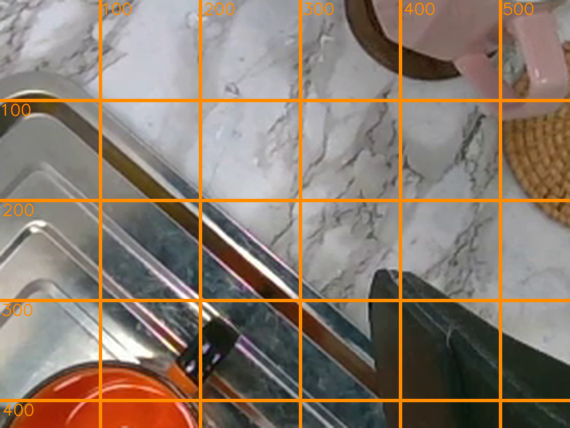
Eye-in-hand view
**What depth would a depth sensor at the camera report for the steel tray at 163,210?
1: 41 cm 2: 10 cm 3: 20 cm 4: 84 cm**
1

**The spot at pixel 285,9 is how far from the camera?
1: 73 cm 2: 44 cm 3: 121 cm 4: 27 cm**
2

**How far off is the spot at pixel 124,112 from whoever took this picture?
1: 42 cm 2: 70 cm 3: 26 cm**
1

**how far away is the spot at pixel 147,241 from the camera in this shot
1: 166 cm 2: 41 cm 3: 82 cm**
2

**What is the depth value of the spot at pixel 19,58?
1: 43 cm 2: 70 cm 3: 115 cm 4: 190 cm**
1

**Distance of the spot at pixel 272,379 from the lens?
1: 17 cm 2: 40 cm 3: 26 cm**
2

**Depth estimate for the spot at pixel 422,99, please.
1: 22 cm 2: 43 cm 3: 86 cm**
2

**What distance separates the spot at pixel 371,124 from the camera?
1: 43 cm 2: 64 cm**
1

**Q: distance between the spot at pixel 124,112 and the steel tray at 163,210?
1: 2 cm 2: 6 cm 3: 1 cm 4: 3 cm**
2

